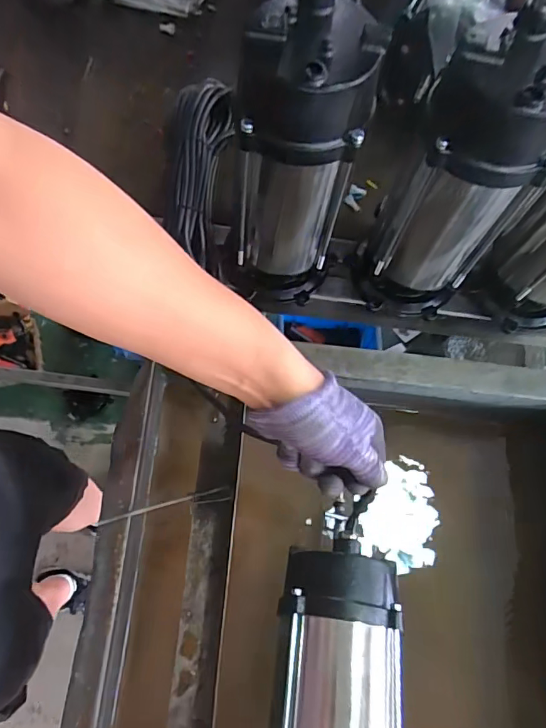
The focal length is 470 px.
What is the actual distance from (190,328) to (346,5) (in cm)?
31.1

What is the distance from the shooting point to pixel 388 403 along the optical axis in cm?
68.5

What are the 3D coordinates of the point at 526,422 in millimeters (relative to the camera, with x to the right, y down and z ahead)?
(359, 90, 697)

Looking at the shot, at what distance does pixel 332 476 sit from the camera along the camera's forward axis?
0.394 meters

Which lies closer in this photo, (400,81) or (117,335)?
(117,335)

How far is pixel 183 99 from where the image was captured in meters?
0.719

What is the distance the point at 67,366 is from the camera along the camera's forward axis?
4.798ft

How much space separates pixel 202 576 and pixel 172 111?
0.645 meters

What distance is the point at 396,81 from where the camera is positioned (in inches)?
29.04

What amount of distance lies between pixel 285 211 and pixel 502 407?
1.268 ft

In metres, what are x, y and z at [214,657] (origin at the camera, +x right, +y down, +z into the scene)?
(-0.062, 0.312, 0.457)

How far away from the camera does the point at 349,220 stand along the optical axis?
0.715 meters

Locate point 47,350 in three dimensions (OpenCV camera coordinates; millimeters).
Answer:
(-723, -35, 1458)

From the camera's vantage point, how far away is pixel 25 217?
0.269m

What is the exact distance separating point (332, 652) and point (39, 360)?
4.260 feet

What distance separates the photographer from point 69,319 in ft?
1.031

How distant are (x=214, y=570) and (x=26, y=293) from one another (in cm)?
35.5

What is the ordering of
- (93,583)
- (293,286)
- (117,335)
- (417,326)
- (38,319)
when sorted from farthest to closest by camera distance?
(38,319) > (417,326) > (293,286) > (93,583) > (117,335)

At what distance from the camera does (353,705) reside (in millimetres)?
378

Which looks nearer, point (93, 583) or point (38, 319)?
point (93, 583)

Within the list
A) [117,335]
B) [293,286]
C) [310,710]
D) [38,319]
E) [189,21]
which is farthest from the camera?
[38,319]

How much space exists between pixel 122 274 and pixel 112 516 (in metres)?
0.323
